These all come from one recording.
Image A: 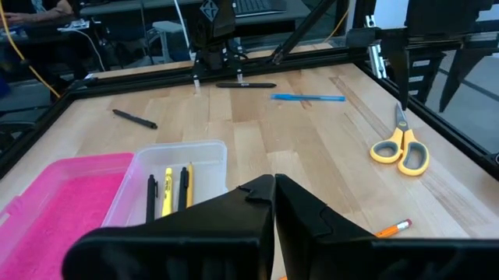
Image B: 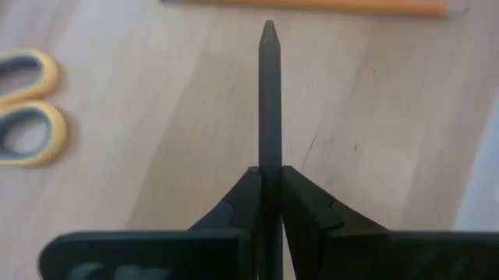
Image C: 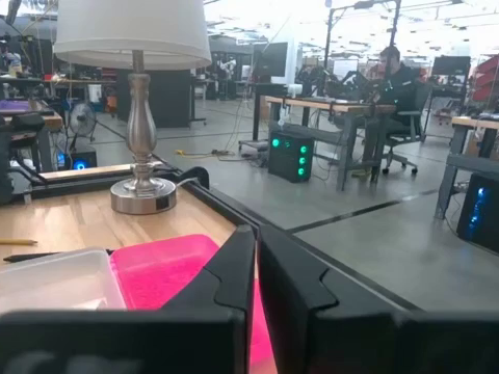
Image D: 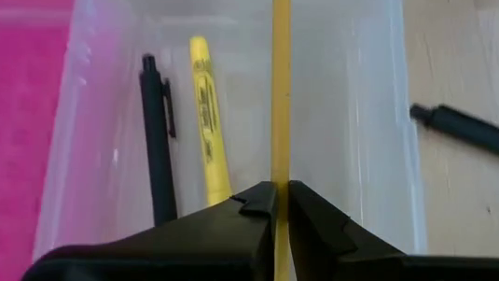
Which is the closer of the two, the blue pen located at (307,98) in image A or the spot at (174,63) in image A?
The blue pen located at (307,98) in image A.
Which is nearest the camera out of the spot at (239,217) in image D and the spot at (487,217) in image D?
The spot at (239,217) in image D.
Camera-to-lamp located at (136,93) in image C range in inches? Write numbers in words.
Twenty-three inches.
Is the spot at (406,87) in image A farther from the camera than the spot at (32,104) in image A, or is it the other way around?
The spot at (32,104) in image A.
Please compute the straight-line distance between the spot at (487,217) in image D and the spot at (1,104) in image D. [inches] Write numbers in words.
Ten inches.
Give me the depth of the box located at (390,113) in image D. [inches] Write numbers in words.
Six inches.
